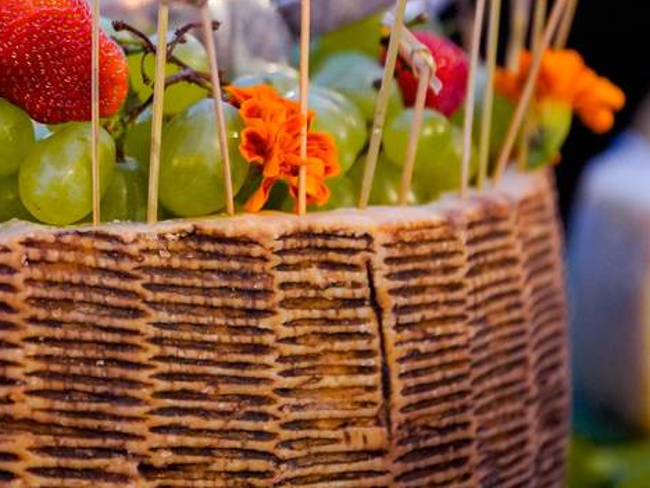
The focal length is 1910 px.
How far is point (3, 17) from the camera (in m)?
0.41
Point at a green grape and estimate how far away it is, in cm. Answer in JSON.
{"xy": [197, 160], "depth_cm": 41.9}
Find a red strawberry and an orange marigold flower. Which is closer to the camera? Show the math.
Red strawberry: pixel (42, 46), depth: about 41.0 cm
Orange marigold flower: pixel (567, 86), depth: about 48.9 cm
Depths: 41.0 < 48.9
Closer: red strawberry
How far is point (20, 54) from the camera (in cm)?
41.2
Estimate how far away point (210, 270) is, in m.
0.41
